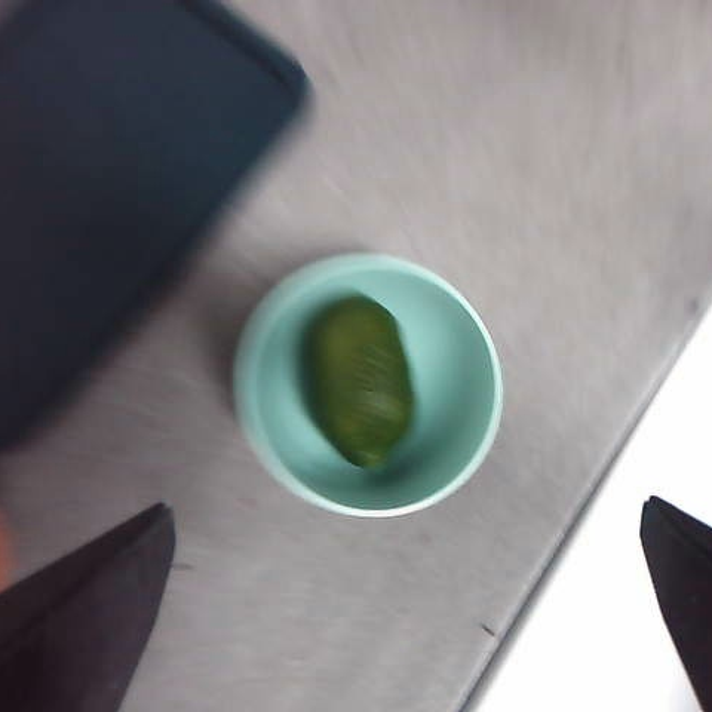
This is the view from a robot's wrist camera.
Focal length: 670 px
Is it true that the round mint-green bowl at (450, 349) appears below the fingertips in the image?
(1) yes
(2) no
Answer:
2
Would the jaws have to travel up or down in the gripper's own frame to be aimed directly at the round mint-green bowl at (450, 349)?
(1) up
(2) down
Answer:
2
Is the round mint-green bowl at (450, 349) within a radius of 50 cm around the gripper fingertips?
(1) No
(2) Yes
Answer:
2
